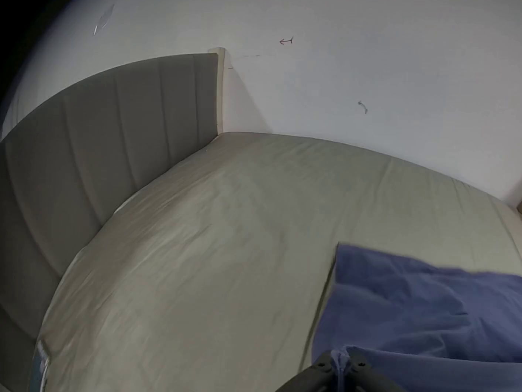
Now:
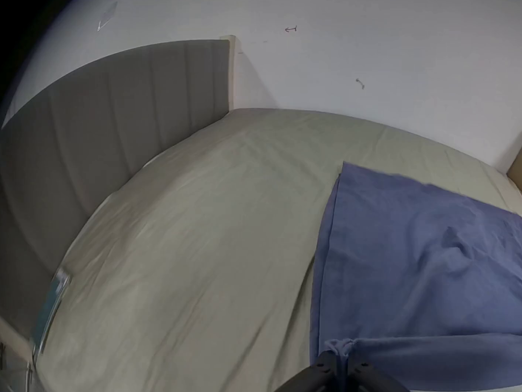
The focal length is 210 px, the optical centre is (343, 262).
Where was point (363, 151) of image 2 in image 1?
[360, 202]
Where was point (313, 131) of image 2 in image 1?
[303, 171]
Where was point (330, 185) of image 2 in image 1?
[312, 270]
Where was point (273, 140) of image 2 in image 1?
[252, 187]
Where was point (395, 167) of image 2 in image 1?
[398, 227]
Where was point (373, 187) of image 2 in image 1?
[367, 273]
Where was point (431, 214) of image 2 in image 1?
[437, 311]
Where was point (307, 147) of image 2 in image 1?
[291, 199]
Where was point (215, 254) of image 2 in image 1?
[176, 380]
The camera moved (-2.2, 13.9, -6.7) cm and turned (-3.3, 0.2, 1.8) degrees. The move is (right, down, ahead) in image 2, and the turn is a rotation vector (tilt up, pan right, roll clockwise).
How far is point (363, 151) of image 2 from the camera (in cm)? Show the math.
Match in image 1: (360, 202)
Lens distortion: too large to triangulate
Depth by eye ≈ 51.7 cm
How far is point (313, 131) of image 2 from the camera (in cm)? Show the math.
Match in image 1: (303, 171)
Lens distortion: too large to triangulate
Depth by eye ≈ 56.3 cm
